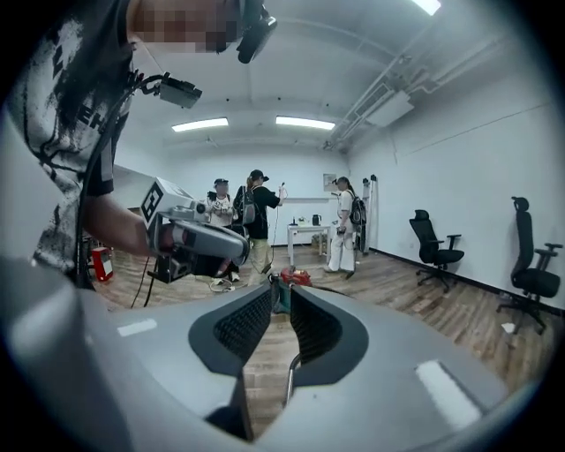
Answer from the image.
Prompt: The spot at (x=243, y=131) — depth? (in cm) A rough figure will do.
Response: 302 cm

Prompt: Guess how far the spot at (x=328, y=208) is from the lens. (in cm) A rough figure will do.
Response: 381 cm

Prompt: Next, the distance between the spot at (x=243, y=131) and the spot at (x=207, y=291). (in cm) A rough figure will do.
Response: 356 cm

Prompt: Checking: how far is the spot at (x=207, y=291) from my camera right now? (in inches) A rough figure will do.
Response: 57 in

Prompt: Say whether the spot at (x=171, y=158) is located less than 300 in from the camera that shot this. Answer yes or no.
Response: yes

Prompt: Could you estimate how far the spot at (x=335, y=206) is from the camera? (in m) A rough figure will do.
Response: 3.83 m

